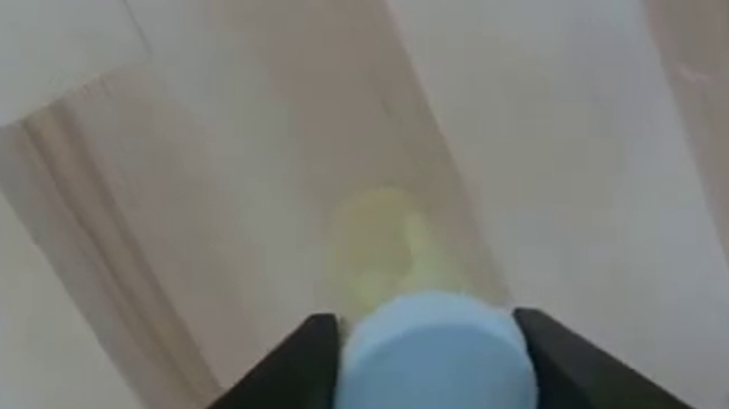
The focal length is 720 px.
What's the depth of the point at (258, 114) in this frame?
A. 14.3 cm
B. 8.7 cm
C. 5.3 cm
A
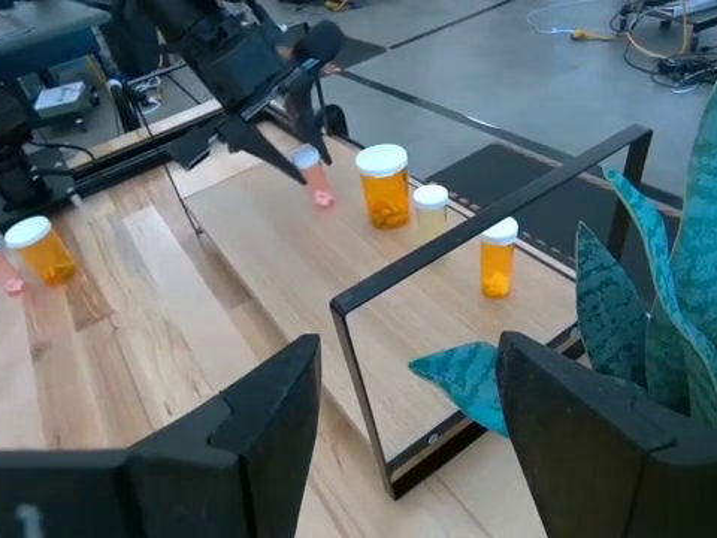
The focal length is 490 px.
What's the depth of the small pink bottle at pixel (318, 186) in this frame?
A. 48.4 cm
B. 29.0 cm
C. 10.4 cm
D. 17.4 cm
A
